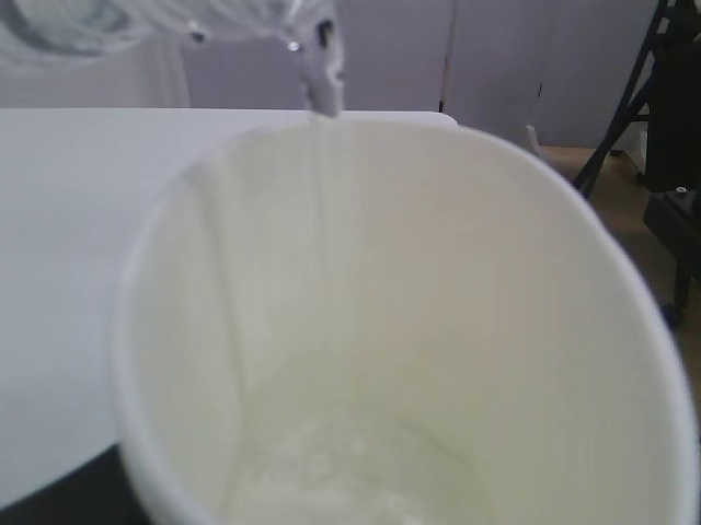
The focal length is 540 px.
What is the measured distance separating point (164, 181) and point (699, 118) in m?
1.14

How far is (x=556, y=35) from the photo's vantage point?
62.04 inches

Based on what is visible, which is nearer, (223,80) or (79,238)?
(79,238)

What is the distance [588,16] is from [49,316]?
5.415ft

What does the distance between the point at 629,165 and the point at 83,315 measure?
2.00 meters

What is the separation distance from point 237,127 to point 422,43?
3.509 feet

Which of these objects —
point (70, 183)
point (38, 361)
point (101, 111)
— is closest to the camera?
point (38, 361)

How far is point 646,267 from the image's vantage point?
1472 millimetres

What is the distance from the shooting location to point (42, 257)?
1.259ft

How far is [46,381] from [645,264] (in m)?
1.53

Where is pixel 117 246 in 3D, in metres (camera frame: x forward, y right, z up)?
(0.397, -0.170, -0.001)

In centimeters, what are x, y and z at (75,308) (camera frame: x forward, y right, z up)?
(34.2, -17.4, -4.1)

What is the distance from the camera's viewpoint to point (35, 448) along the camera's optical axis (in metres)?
0.26

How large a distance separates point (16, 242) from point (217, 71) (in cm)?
117.8

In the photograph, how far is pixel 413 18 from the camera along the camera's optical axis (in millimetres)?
1453

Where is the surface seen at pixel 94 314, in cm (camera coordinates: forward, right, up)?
(33.8, -15.9, -4.4)

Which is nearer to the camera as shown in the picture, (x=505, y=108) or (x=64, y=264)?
(x=64, y=264)

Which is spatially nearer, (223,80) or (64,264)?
(64,264)

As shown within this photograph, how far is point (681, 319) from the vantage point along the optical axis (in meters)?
1.31

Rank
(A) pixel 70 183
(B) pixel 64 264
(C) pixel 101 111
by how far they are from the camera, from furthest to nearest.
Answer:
(C) pixel 101 111, (A) pixel 70 183, (B) pixel 64 264

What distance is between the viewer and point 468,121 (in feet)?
5.54

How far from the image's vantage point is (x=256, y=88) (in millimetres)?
1514

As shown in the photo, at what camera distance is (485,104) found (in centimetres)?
166.7
